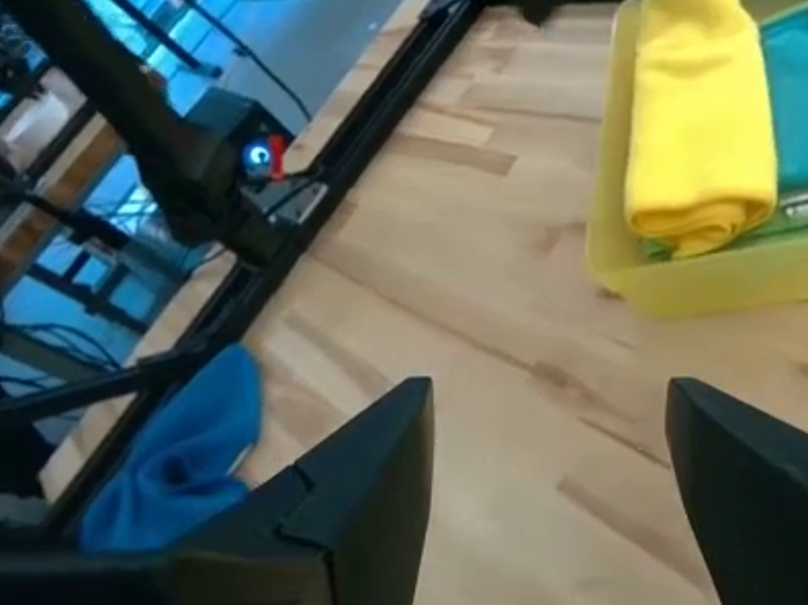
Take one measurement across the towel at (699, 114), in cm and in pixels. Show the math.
Physical size ≈ 8.2 cm
Endpoints: (633, 114), (770, 114)
Size in the image = 770 - 633 = 137 px
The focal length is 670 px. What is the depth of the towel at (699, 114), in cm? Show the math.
Depth = focal length · physical size / size in the image = 670 · 8.2 / 137 = 40.1 cm
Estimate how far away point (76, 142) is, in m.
1.483
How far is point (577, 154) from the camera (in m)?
0.550
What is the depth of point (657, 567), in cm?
34.8
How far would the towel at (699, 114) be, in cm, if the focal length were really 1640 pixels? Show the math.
Depth = focal length · physical size / size in the image = 1640 · 8.2 / 137 = 98.2 cm
